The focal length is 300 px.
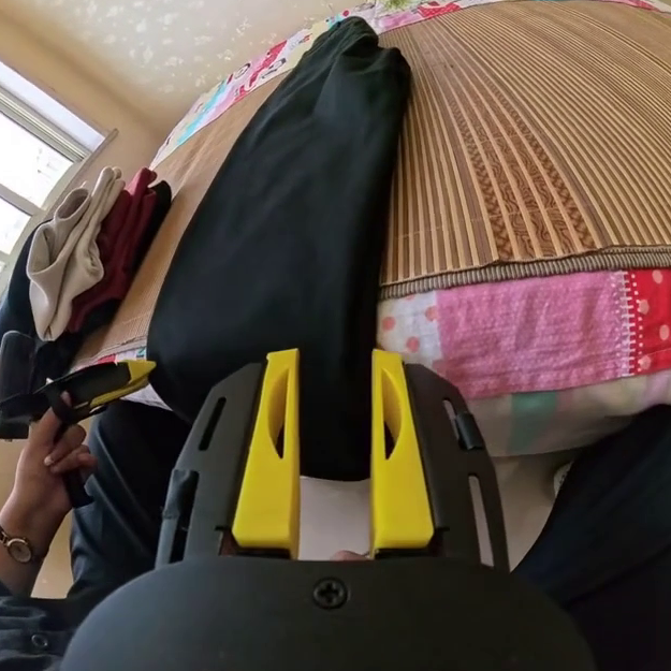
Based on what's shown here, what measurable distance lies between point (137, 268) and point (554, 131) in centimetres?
76.5

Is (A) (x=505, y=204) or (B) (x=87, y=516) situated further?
(B) (x=87, y=516)

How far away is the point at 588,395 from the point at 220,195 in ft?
1.752

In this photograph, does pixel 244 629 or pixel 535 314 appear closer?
pixel 244 629

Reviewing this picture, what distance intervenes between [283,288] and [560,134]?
322mm

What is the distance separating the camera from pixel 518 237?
0.646ft

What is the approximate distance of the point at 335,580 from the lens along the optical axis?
43 mm

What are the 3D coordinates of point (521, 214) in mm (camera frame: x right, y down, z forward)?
(145, -98, 204)

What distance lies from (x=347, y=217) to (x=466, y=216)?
106mm

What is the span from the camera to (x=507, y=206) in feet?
0.700

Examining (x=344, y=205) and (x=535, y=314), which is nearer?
(x=535, y=314)

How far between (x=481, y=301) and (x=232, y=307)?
0.750 ft

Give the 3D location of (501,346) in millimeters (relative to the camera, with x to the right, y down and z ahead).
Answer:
(114, 6, 190)

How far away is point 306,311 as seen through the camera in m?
0.245

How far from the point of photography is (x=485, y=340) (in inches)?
7.67

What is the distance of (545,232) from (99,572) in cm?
61.8

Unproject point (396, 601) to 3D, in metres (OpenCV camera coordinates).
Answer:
(0.011, 0.046, 0.039)

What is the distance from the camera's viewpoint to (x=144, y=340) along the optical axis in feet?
1.329

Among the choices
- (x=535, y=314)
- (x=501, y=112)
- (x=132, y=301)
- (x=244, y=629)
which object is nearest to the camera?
(x=244, y=629)

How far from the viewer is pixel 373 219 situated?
26.3 cm

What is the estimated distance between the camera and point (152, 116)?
65.45 inches

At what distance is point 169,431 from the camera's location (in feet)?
1.452

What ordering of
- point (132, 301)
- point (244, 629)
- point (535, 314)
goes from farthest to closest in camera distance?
point (132, 301) > point (535, 314) > point (244, 629)
